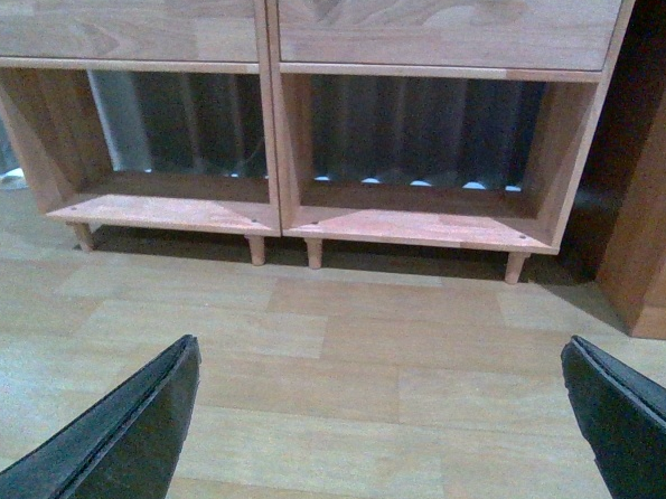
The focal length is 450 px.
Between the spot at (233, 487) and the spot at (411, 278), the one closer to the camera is the spot at (233, 487).
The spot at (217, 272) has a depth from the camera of 1067 mm.
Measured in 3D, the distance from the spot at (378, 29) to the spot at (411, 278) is 537 mm.
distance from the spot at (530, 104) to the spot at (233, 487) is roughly 1017 mm
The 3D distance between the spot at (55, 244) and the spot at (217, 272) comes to 482 mm.
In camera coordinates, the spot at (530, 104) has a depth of 1058 mm.
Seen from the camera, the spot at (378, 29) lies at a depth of 757 mm.
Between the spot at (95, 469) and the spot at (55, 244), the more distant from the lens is the spot at (55, 244).
